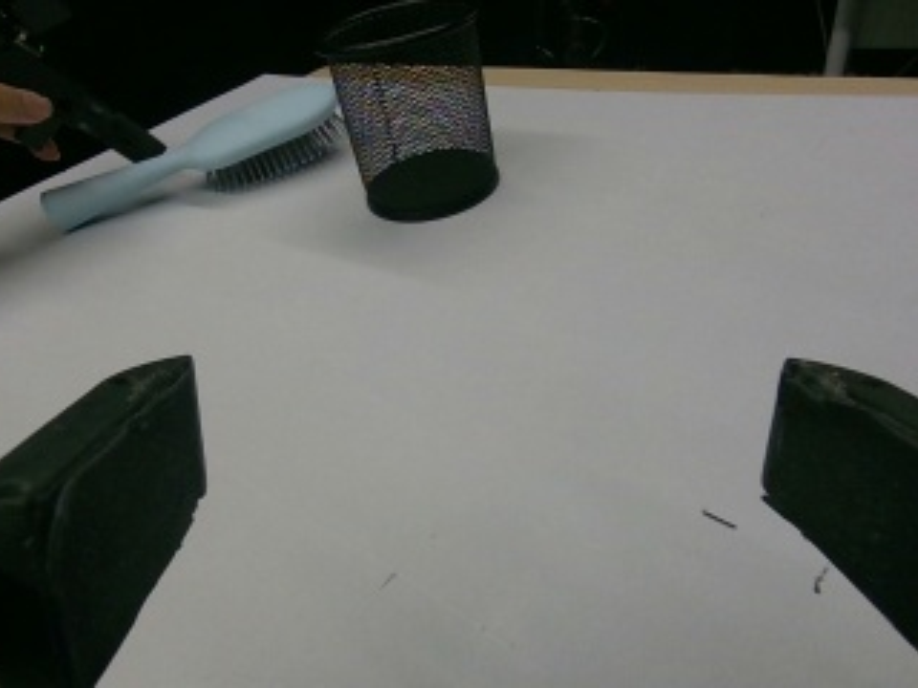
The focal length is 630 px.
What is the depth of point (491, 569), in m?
0.187
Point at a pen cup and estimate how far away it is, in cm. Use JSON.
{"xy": [400, 50], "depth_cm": 29.7}
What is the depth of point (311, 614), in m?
0.187
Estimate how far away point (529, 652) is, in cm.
16.6
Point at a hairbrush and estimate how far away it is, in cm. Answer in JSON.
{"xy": [276, 136], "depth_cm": 43.3}
